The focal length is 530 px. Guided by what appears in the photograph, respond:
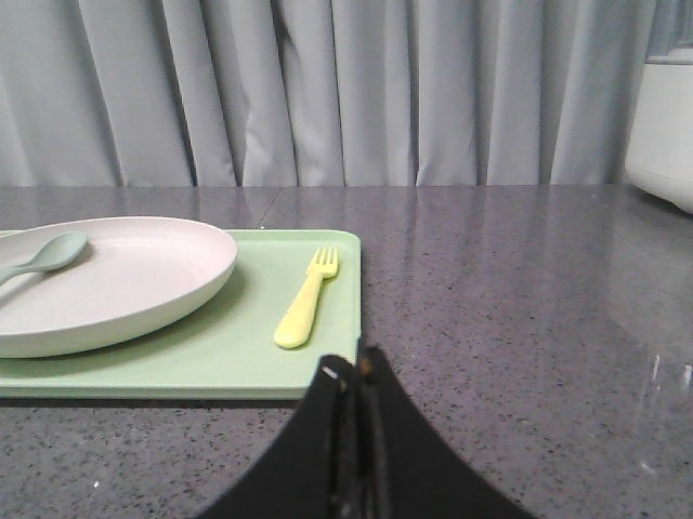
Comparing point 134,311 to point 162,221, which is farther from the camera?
point 162,221

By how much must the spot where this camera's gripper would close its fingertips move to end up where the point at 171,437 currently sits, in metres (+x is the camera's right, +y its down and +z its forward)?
(-0.087, 0.061, 0.146)

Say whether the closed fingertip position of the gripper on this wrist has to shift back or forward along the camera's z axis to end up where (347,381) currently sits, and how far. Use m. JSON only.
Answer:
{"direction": "back", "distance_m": 0.019}

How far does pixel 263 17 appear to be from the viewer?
0.70m

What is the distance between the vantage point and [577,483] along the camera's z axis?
230mm

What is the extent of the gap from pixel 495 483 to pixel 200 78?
2.112ft

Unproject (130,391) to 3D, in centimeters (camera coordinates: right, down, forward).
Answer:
(-11.1, 7.6, 28.1)

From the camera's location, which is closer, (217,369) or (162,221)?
(217,369)

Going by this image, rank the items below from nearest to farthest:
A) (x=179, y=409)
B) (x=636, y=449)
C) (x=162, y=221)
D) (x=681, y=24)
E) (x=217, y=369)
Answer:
(x=636, y=449), (x=179, y=409), (x=217, y=369), (x=162, y=221), (x=681, y=24)

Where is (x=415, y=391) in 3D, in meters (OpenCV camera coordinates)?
(0.040, 0.079, 0.293)

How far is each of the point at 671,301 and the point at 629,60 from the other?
0.41 meters

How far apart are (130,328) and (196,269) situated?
0.14 m

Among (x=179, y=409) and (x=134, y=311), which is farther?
(x=134, y=311)

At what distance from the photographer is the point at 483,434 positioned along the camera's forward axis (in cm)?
26.0

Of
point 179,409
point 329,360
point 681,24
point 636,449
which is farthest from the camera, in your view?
point 681,24

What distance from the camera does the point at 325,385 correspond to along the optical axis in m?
0.10

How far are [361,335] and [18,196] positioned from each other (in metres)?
0.58

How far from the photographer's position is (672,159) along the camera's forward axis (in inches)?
21.99

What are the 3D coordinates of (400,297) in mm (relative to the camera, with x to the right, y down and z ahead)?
(43, 39, 405)

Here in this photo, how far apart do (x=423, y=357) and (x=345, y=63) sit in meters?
0.48

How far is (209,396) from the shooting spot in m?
0.28

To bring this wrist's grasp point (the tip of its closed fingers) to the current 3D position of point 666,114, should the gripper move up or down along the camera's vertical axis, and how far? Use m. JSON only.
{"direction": "up", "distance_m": 0.171}

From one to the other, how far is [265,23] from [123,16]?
181 mm

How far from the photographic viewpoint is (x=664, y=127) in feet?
1.86

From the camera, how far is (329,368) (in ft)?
0.34

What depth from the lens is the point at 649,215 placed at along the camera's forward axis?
59.9 centimetres

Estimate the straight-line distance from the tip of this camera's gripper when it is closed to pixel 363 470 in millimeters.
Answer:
30
